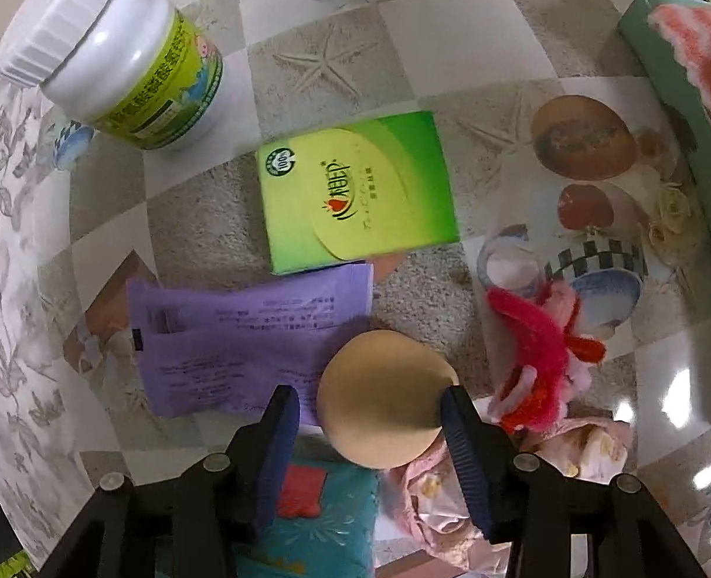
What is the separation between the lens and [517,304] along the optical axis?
11.0 cm

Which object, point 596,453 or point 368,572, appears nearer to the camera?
point 368,572

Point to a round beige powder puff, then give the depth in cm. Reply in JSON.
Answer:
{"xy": [383, 398], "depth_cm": 11.2}

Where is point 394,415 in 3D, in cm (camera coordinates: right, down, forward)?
(1.2, 4.1, 11.2)

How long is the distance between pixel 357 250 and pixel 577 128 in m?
0.108

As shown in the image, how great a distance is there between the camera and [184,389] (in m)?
0.127

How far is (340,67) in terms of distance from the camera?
0.445ft

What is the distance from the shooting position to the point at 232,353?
4.99 inches

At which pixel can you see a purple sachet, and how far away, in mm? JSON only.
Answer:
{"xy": [247, 333], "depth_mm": 126}

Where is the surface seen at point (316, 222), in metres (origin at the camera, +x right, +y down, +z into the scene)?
(-0.013, -0.021, 0.114)

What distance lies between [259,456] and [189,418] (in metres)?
0.093

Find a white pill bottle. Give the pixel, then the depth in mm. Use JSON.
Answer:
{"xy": [116, 53], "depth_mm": 77}

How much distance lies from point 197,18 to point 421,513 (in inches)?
10.69

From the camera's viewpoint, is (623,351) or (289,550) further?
(623,351)

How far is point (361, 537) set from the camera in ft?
0.297

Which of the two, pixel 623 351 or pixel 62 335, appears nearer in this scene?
pixel 623 351

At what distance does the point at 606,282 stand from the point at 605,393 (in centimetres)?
4.7

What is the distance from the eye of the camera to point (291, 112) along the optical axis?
140mm

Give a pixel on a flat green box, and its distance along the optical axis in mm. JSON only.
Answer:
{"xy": [358, 192], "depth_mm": 112}

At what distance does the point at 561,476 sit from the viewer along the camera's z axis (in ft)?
0.214

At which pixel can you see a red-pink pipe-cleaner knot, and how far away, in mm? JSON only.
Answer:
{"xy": [538, 357], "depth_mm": 105}

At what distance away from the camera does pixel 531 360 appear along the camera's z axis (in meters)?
0.106
